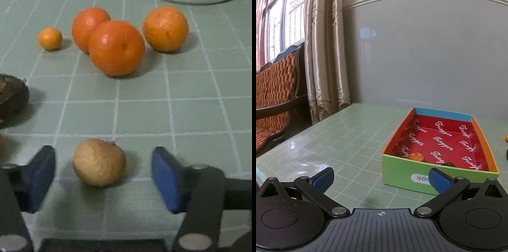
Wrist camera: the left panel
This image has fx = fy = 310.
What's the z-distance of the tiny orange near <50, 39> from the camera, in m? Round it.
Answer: I'd estimate 0.27 m.
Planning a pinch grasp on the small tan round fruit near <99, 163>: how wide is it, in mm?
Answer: 28 mm, roughly.
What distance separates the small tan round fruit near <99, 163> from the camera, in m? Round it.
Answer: 0.15 m from the camera.
